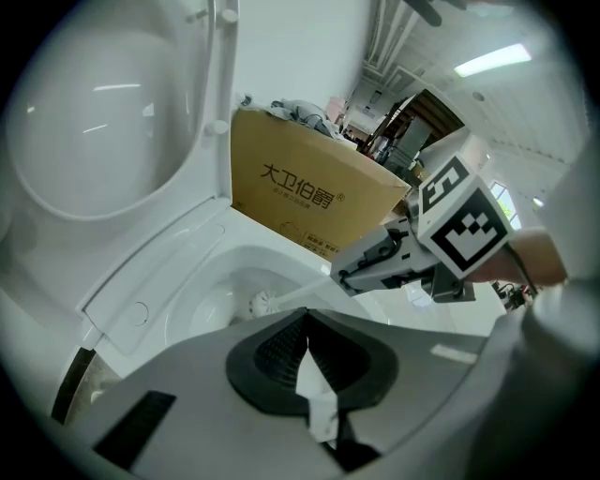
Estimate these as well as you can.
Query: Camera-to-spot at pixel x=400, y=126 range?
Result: Around 269.3 centimetres.
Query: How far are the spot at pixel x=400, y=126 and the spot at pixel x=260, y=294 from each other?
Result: I'd say 476.8 centimetres.
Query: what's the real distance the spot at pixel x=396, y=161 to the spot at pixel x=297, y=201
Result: About 318.0 centimetres apart.
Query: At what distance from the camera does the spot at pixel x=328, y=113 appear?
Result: Close to 70.1 centimetres.
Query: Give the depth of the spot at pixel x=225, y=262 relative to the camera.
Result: Roughly 26.9 centimetres from the viewpoint.
